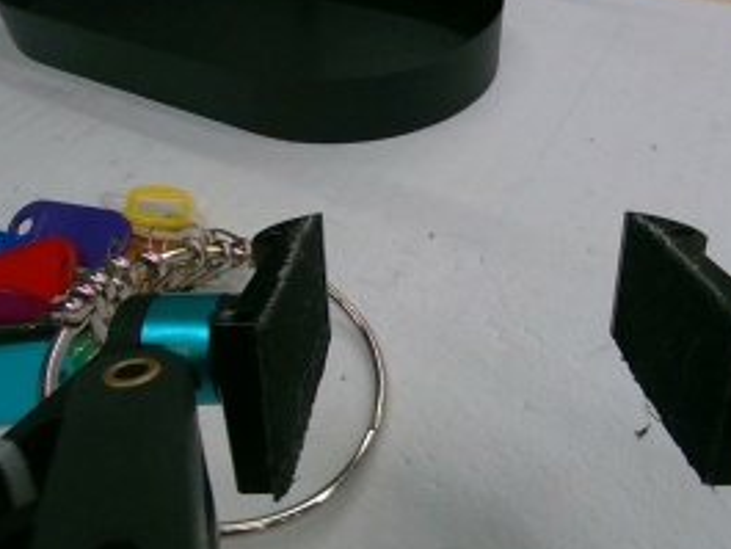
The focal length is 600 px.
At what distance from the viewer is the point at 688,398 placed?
0.082 metres

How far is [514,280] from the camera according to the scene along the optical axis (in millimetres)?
195

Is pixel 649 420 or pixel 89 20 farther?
pixel 89 20

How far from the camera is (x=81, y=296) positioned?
15.7cm

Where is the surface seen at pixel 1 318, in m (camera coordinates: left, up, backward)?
(0.105, -0.013, -0.184)

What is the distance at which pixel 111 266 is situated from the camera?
165 millimetres

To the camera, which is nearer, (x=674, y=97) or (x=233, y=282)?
(x=233, y=282)

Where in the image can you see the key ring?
[373, 404]

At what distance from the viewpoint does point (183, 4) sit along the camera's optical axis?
0.377m

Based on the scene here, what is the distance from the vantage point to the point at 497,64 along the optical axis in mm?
290

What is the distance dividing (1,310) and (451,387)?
0.132 meters

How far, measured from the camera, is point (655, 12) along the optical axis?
0.330 metres

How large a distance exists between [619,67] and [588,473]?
0.222 meters

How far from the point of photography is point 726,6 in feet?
1.082

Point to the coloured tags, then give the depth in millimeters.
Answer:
[48,280], 194 millimeters

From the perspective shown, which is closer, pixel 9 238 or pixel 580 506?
pixel 580 506

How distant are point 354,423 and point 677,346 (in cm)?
9.8

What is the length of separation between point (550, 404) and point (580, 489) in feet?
0.083

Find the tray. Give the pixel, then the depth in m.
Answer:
[296, 108], 0.251 m

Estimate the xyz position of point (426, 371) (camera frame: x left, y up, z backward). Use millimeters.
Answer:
(-18, -28, -174)
